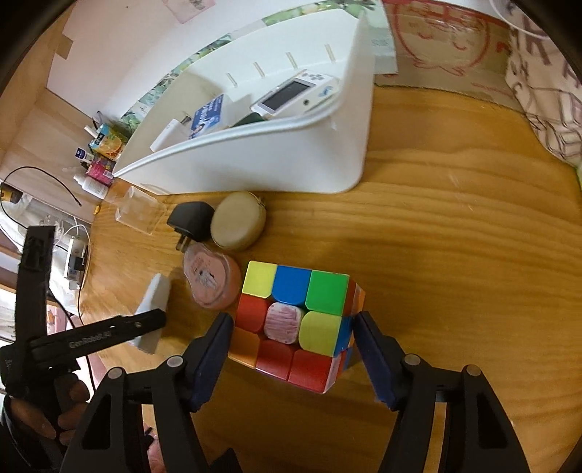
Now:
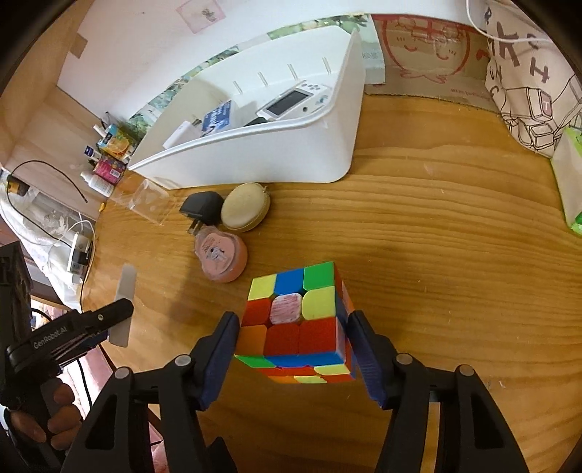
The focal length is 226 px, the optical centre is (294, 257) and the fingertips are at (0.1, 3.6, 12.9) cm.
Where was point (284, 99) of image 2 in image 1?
[282, 91]
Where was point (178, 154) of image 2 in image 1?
[164, 159]
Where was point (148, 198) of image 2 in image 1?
[136, 206]
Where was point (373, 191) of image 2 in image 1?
[388, 204]
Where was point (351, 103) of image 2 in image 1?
[361, 98]
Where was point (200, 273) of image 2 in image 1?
[191, 294]
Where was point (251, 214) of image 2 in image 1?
[244, 231]
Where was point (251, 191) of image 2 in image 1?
[243, 203]
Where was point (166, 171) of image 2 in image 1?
[153, 177]
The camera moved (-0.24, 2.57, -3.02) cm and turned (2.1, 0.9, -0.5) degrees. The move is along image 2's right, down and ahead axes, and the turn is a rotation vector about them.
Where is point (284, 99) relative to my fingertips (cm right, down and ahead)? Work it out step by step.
Match in image 1: (282, 91)
Lens distortion: too large to triangulate
Depth ≈ 23.6 cm
Right of the camera ≈ -1.3 cm
Down from the camera ≈ -20.1 cm
From the fingertips = (right, down, depth) − fingertips = (-1.3, -20.1, 23.6) − (0.1, 3.6, 12.9) = (-1.4, -23.7, 10.7) cm
Is that point where the fingertips would close? no
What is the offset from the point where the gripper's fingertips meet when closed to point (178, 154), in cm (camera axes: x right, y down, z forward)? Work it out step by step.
Match in image 1: (164, 159)
Lens distortion: too large to triangulate
Depth ≈ 19.2 cm
Right of the camera ≈ -12.0 cm
Down from the camera ≈ -10.6 cm
From the fingertips = (right, down, depth) − fingertips = (-12.0, -10.6, 19.2) − (0.1, 3.6, 12.9) = (-12.1, -14.2, 6.3) cm
Is that point where the fingertips would close? no
